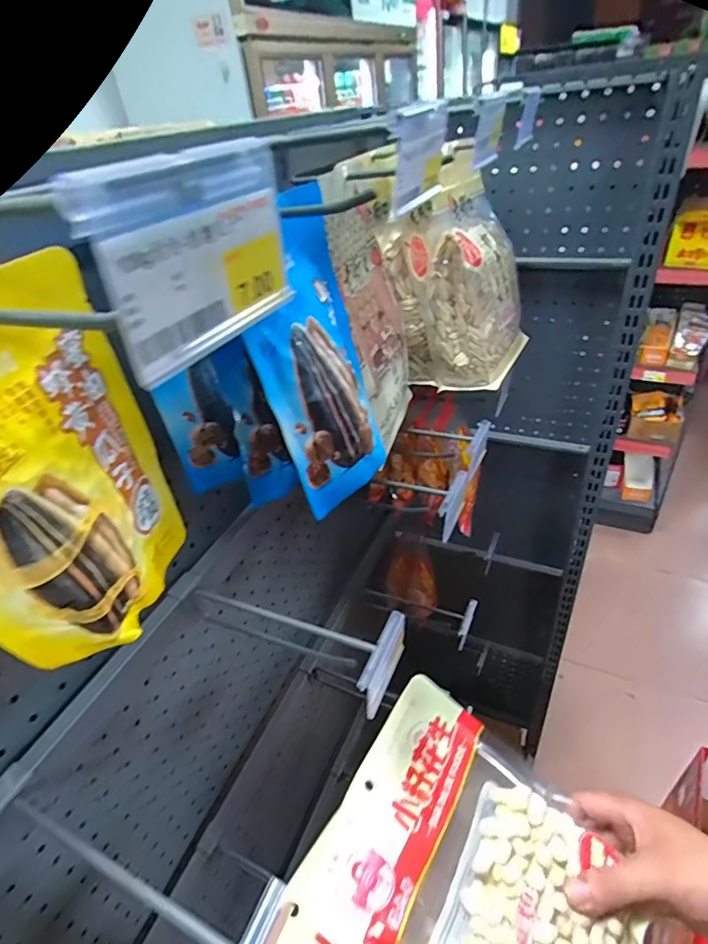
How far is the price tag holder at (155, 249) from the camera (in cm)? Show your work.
Edge pixels: (60, 175), (159, 385)
Real span ≈ 5.7 cm
Span in pixels = √((159 - 60)² + (385 - 175)²) = 232 px
Focal length ≈ 500 px
Distance = focal length × real span / span in pixels = 500 × 5.7 / 232 = 12.3 cm
